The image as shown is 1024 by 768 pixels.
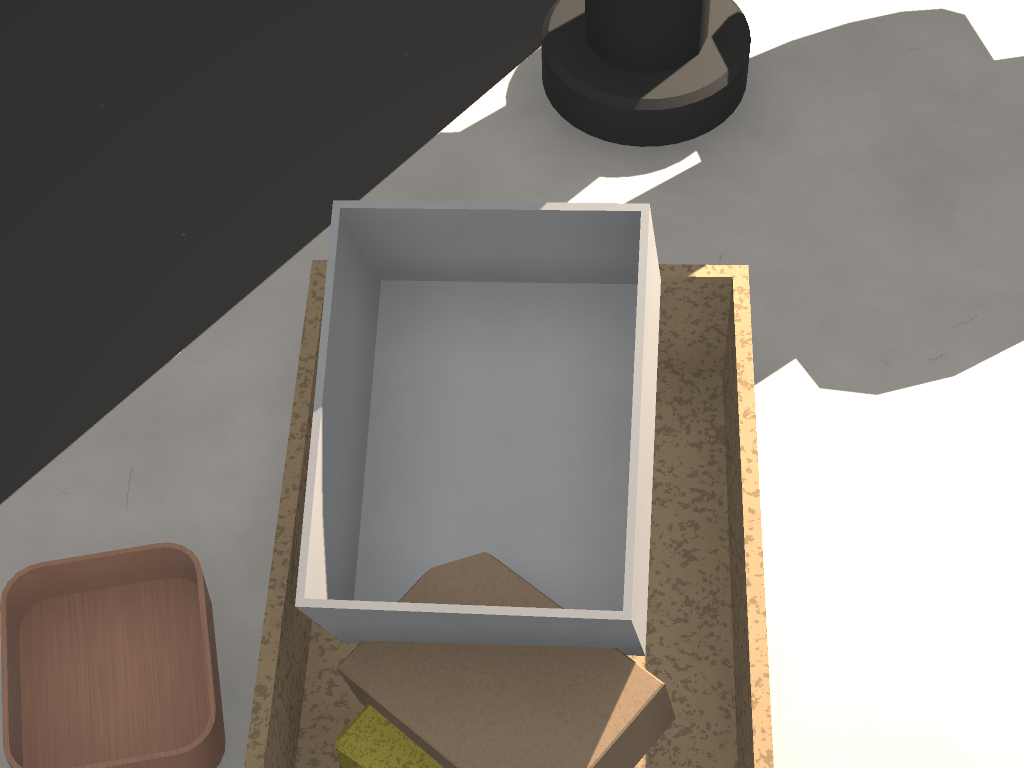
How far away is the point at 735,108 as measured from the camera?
1.027 m

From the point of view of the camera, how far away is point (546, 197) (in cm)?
99.7

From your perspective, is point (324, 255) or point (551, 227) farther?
point (324, 255)

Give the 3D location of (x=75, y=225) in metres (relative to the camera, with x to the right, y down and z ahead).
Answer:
(-0.503, -0.183, 2.188)

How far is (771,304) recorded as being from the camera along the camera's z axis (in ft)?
3.112

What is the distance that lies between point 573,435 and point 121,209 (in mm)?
1503

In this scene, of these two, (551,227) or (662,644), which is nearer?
(551,227)

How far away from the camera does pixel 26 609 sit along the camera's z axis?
0.845 m

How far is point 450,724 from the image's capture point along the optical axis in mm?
748

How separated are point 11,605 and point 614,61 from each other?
0.420 m

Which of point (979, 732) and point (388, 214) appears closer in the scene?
point (388, 214)

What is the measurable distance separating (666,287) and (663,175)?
151 millimetres

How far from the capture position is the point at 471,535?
2.585ft

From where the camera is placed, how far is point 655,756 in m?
0.796

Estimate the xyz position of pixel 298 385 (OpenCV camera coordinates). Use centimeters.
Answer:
(-9.3, 0.1, 83.0)

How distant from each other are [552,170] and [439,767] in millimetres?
365

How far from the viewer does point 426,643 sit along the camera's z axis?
2.520 ft
